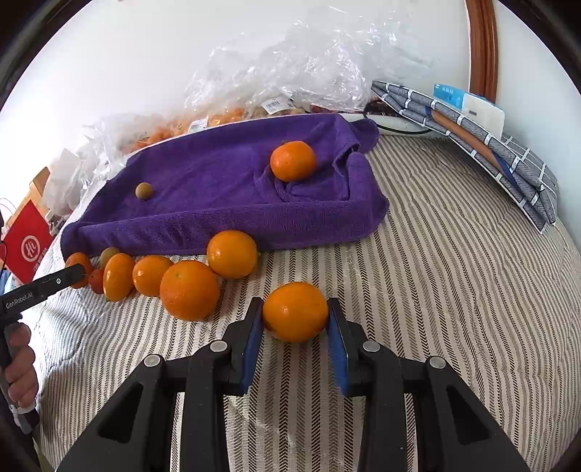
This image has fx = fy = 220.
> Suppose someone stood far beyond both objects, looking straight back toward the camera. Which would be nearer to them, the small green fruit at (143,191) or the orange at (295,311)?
the small green fruit
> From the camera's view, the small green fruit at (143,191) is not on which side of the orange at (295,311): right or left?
right
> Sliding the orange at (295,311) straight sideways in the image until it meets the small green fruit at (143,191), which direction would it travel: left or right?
left
